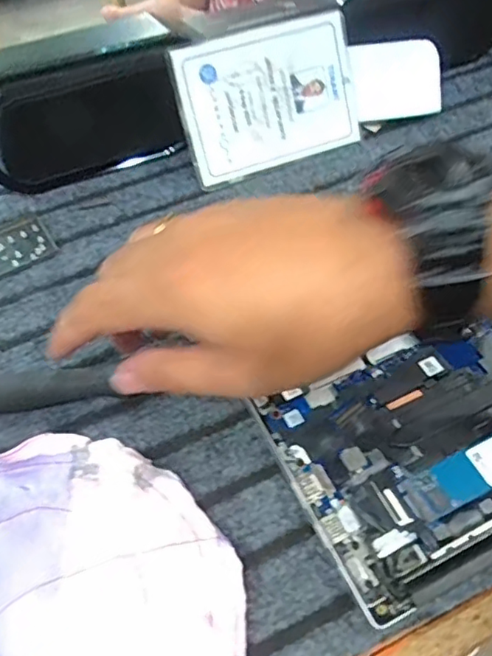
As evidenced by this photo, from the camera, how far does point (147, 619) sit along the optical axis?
0.818 ft

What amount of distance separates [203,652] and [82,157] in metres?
0.339

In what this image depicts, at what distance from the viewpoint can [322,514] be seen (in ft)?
0.890

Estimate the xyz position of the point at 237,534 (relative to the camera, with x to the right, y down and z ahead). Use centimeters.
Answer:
(-0.4, 10.2, 27.9)

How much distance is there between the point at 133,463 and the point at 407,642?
153 mm

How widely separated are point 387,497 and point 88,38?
1.280 feet

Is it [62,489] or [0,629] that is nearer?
[0,629]

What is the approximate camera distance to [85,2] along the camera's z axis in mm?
2256

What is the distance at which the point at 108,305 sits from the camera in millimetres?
220

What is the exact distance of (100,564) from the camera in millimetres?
262

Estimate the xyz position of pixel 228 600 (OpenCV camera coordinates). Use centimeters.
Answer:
(-0.8, 12.3, 25.4)

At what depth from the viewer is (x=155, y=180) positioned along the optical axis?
1.417ft

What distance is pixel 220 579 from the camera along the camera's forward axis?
259 mm

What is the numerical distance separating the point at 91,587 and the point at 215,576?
5.6 centimetres

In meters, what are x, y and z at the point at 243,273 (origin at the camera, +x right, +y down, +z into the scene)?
(-0.001, -0.020, 0.203)

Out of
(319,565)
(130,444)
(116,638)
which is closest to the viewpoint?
(116,638)

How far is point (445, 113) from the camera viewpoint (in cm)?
47.0

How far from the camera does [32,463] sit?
0.948ft

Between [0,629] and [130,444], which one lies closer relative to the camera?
[0,629]

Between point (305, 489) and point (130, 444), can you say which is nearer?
point (305, 489)

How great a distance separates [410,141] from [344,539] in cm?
32.0

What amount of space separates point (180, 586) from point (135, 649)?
0.101 ft

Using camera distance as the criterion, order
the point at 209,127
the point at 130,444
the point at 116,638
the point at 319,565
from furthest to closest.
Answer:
the point at 209,127 → the point at 130,444 → the point at 319,565 → the point at 116,638
